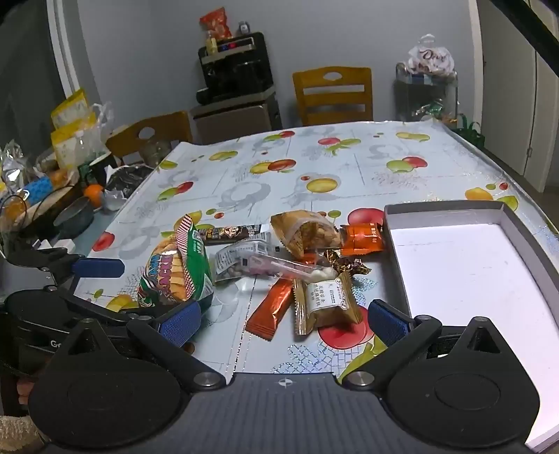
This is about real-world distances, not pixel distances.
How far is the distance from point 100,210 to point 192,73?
1.233 metres

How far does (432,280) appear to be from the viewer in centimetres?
24.8

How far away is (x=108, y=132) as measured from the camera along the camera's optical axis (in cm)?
75.0

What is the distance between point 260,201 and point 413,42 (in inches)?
57.41

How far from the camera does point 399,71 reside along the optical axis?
1112 mm

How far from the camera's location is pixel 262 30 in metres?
1.142

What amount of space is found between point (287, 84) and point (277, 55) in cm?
19.8

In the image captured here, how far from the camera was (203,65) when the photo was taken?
1.233m

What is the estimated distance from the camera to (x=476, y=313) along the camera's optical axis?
203 mm

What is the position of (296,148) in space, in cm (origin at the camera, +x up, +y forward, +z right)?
(22.5, 60.9, 2.9)

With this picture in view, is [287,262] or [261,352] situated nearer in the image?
[261,352]

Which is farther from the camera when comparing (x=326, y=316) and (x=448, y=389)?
(x=326, y=316)

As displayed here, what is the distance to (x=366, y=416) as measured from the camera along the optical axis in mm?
44

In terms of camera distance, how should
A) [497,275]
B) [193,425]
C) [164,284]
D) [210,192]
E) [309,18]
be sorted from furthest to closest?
1. [309,18]
2. [210,192]
3. [497,275]
4. [164,284]
5. [193,425]

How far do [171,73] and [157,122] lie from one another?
899mm

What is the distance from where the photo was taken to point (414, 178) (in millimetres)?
415

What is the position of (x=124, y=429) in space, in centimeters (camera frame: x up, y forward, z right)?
(-3.7, 3.4, -3.1)

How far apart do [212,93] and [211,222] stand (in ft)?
3.928

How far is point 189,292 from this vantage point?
0.197 m

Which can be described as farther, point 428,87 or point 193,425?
point 428,87

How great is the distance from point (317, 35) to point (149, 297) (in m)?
1.551

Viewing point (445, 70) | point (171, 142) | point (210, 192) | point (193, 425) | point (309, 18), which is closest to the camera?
point (193, 425)

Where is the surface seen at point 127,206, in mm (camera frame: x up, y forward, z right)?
(81, 533, -372)
